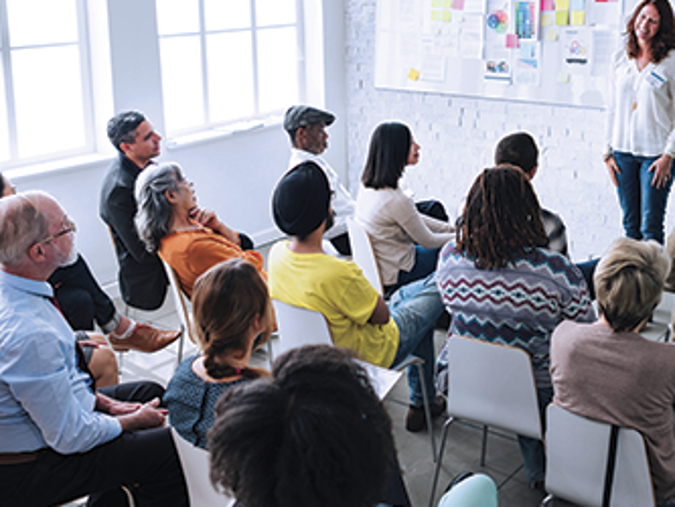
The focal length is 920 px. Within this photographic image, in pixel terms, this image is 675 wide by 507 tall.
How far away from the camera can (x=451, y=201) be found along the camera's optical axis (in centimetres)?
668

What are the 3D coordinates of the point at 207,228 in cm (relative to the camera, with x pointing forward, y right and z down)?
(392, -53, -11)

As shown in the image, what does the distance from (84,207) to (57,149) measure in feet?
1.25

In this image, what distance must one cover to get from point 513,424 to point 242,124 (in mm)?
4021

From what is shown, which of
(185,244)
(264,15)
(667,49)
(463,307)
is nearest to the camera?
(463,307)

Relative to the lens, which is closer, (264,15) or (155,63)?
(155,63)

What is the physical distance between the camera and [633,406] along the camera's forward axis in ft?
7.77

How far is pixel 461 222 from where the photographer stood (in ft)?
9.98

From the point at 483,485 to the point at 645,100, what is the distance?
313cm

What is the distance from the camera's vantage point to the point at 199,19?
20.1 feet

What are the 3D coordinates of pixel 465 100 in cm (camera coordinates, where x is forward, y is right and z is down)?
(639, 90, -108)

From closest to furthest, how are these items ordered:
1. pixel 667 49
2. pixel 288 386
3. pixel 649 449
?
pixel 288 386 → pixel 649 449 → pixel 667 49

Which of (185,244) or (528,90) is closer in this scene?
(185,244)

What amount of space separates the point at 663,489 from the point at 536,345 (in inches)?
27.3

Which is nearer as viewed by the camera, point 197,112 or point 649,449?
point 649,449

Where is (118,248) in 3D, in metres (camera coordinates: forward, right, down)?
(4.25, -0.97, -0.03)

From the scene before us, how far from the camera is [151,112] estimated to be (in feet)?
18.4

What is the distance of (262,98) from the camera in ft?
22.0

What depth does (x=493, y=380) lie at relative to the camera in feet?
9.35

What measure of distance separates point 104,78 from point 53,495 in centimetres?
322

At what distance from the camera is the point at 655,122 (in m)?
4.70

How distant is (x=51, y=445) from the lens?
261 cm

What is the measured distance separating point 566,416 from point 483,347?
42 cm
